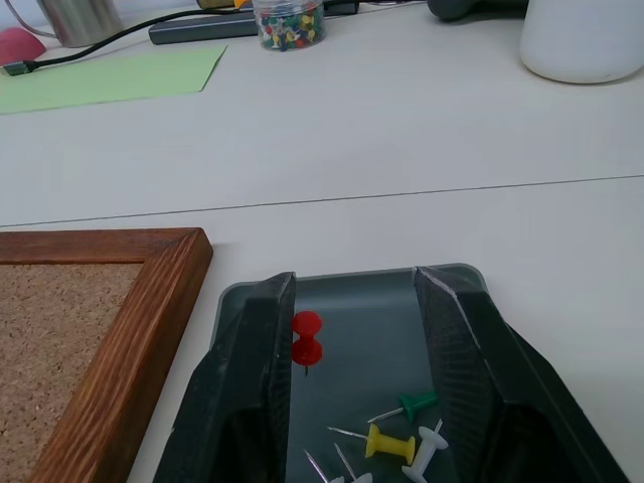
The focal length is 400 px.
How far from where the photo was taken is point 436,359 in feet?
0.265

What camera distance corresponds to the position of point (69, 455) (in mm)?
105

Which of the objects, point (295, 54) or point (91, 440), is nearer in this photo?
point (91, 440)

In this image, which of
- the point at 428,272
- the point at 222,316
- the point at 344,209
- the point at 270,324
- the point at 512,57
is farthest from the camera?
the point at 512,57

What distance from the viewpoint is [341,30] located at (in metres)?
0.359

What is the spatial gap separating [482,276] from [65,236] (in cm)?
17.3

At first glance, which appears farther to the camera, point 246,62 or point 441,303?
point 246,62

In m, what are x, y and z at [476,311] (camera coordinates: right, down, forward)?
(0.028, 0.012, 0.069)

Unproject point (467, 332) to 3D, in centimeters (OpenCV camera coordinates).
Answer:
(2.5, 1.5, 6.6)

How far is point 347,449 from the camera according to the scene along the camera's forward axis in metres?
0.113

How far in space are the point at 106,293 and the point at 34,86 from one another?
0.320m

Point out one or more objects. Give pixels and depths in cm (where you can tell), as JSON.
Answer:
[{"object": "dark grey tray", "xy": [347, 292]}, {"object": "red pushpin", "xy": [305, 338], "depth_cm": 10.1}]

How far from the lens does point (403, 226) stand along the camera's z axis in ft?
0.576

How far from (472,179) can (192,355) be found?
149mm

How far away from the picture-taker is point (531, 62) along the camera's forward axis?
25.3 cm

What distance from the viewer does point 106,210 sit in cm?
20.9

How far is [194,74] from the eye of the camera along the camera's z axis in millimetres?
328

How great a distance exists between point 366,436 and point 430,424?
0.74 inches
